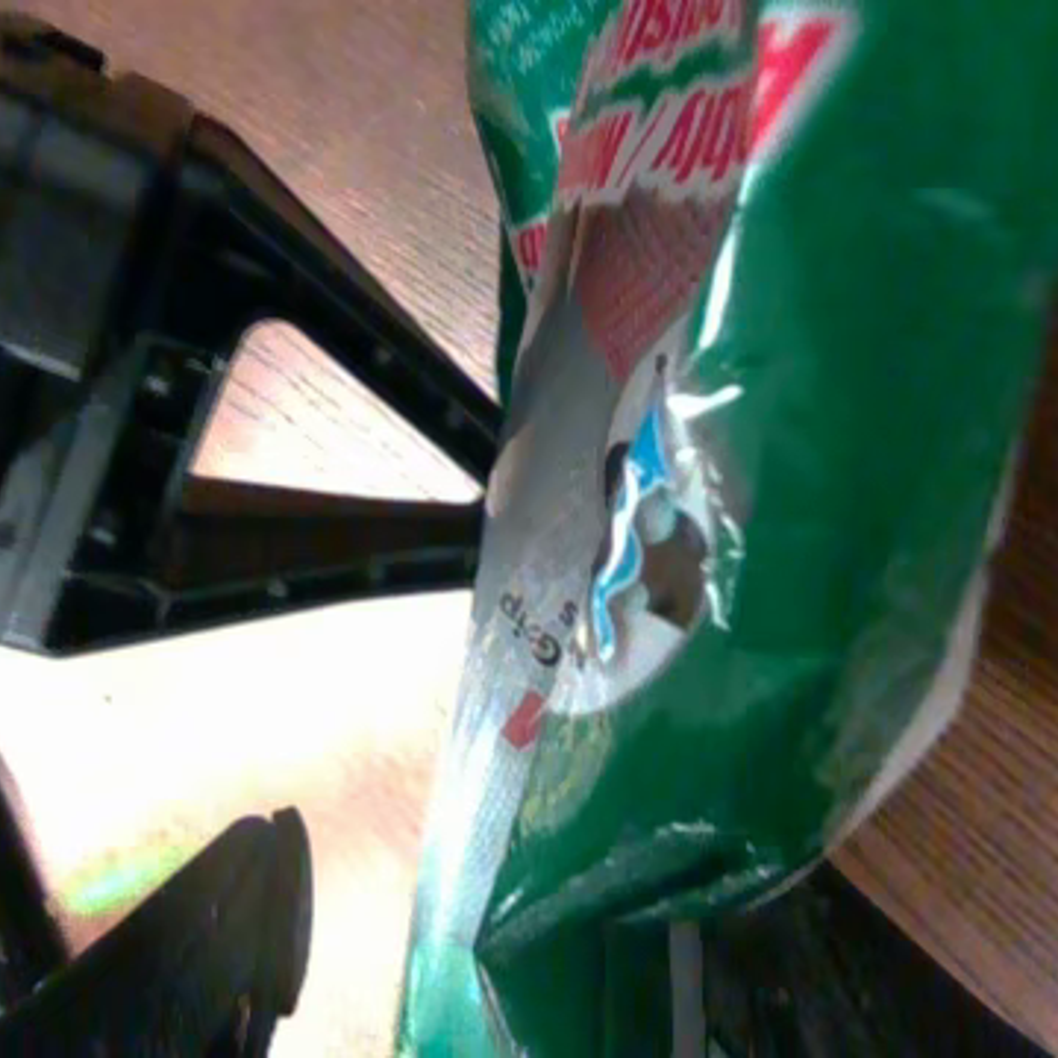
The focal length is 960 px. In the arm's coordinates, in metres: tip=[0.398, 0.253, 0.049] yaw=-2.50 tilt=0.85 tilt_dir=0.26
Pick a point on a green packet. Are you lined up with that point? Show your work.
Green packet: pixel (794, 171)
Spot straight below the gripper: (795, 738)
Error right in the picture ≈ 0.034 m
Error up in the picture ≈ 0.061 m
Picture right, in the arm's axes = (cos(yaw), sin(yaw)) = (cos(-2.50), sin(-2.50)) = (-0.801, -0.598)
Picture up, in the arm's axes = (-sin(yaw), cos(yaw)) = (0.598, -0.801)
Move = error right × picture right + error up × picture up = 0.034 × (-0.801, -0.598) + 0.061 × (0.598, -0.801) = (0.009, -0.069) m
Goal = tip + move = (0.398, 0.253) + (0.009, -0.069) = (0.407, 0.184) m
Length of the move = √(0.009² + (-0.069)²) = 0.070 m
Lined up (within 0.02 m)? 0.070 ≥ 0.02, so no
